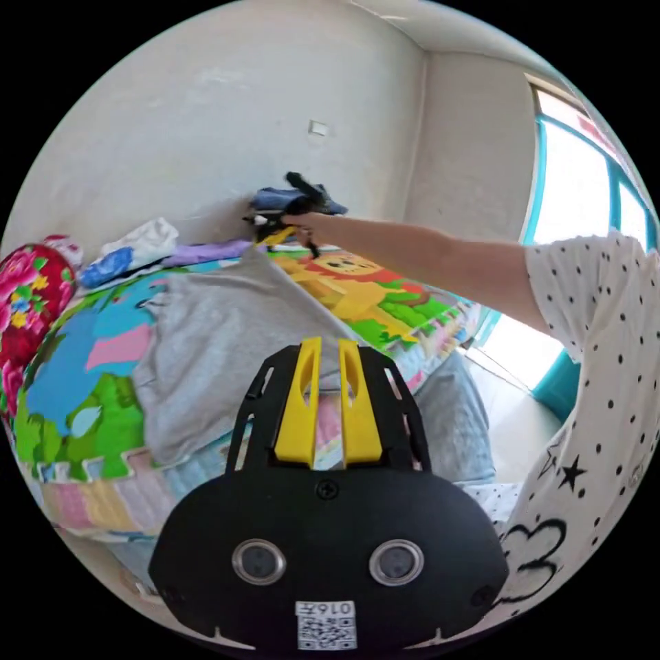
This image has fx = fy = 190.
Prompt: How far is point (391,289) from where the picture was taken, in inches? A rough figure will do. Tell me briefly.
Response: The camera sees point (391,289) at a depth of 23 inches.

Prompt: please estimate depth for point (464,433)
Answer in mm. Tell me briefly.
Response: From the viewpoint of this photo, point (464,433) is 373 millimeters away.

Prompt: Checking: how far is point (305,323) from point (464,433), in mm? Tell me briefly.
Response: The 3D distance between point (305,323) and point (464,433) comes to 452 millimeters.

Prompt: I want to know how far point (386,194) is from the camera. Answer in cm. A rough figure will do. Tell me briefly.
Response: Seen from the camera, point (386,194) lies at a depth of 145 centimeters.

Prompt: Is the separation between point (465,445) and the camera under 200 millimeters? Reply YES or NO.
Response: NO

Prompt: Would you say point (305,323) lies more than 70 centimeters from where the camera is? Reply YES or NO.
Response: NO

